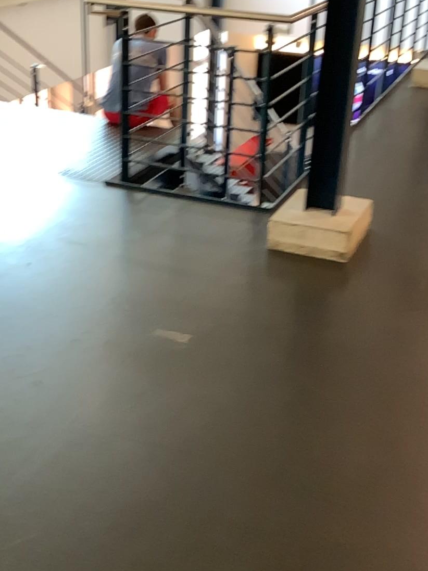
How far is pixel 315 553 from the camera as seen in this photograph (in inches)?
84.5

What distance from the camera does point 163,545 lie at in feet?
7.03

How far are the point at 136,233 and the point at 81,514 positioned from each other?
2.01 meters

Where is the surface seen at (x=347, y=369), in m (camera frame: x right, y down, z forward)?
(0.47, 0.30, 2.98)

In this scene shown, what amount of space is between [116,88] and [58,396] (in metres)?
2.34

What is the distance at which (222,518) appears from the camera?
2.25m

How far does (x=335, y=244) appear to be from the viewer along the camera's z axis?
3808 millimetres

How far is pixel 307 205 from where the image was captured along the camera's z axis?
4013 mm

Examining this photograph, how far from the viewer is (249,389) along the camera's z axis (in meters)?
2.84

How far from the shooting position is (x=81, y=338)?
10.2 feet

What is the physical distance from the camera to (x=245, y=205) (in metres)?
4.41

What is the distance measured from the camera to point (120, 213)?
14.0ft

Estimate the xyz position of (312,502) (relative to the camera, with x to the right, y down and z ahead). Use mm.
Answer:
(269, 598, 2323)

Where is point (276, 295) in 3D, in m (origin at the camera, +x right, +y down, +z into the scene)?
(0.26, 0.04, 3.50)
